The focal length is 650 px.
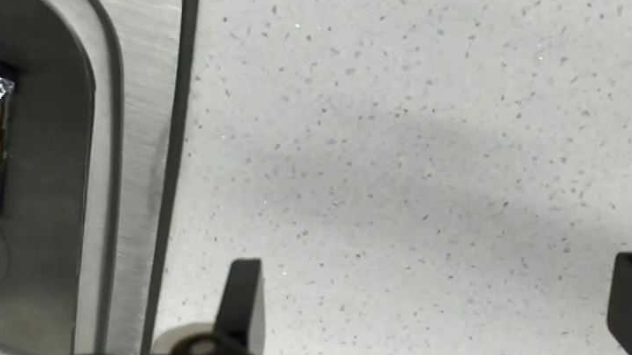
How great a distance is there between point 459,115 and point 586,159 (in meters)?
0.064

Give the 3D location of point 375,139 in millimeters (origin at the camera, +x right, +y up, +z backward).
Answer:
(29, 19, -318)

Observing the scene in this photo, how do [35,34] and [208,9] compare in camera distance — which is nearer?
[208,9]

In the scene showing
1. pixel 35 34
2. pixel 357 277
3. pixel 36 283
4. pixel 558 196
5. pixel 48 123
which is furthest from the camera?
pixel 36 283

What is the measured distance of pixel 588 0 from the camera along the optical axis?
27.6 centimetres

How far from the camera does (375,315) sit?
0.365m

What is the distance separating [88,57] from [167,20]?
0.159ft

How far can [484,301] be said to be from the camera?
0.350 meters

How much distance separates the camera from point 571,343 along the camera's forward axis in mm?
353

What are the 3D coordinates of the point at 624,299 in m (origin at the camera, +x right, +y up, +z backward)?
(0.074, -0.029, -0.153)

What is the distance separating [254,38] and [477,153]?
0.393ft

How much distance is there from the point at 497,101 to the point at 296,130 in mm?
97

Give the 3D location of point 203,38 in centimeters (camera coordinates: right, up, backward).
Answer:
(-5.3, 6.6, -30.9)

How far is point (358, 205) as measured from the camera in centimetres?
33.6

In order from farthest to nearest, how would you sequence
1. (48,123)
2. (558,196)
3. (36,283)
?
(36,283), (48,123), (558,196)

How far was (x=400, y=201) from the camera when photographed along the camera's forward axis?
0.331 m

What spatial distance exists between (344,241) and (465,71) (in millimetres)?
110

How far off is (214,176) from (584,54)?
18.8 centimetres

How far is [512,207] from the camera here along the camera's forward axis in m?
0.323

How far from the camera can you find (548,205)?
319 mm

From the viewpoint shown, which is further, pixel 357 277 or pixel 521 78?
pixel 357 277

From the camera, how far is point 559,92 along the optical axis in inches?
11.58

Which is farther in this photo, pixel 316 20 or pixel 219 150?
pixel 219 150
